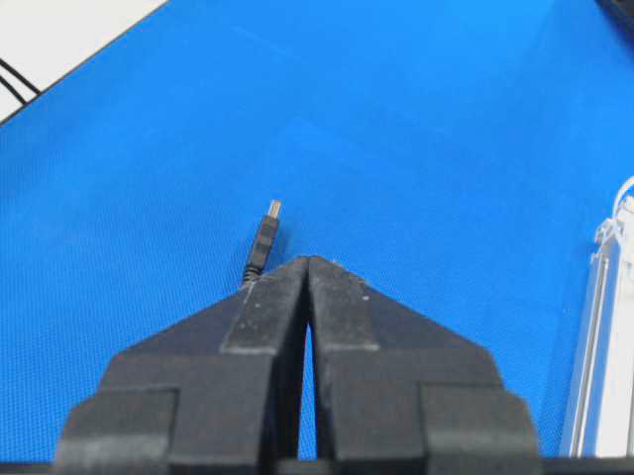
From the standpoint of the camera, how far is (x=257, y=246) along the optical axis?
277mm

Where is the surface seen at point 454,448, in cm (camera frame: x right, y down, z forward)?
(1.5, 2.1, 6.7)

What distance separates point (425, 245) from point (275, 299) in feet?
0.65

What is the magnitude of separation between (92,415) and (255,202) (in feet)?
0.79

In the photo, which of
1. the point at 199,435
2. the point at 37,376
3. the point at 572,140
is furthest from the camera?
the point at 572,140

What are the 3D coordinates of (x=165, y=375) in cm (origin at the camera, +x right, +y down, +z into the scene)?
(-1.8, 1.6, 7.8)

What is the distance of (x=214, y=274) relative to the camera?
277 millimetres

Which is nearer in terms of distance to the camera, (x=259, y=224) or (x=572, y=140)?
(x=259, y=224)

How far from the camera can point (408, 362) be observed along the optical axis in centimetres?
8.1

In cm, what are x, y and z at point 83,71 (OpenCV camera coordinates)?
(-12.2, -9.3, 34.2)

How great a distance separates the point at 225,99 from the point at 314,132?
0.05 m

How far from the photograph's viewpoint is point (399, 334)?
0.09m

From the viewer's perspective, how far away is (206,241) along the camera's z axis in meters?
0.29

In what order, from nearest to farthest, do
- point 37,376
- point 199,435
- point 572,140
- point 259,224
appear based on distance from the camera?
point 199,435 → point 37,376 → point 259,224 → point 572,140

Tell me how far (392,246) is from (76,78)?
0.19 metres

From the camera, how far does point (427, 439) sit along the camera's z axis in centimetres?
6.8

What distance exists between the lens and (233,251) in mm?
287

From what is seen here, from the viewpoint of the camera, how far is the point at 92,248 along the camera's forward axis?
0.28m

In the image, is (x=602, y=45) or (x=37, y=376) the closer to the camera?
(x=37, y=376)

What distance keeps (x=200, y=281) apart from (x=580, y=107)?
27.5 cm

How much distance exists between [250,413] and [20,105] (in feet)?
1.02

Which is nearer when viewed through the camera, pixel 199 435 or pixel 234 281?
pixel 199 435

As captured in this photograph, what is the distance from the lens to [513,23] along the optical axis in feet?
1.54
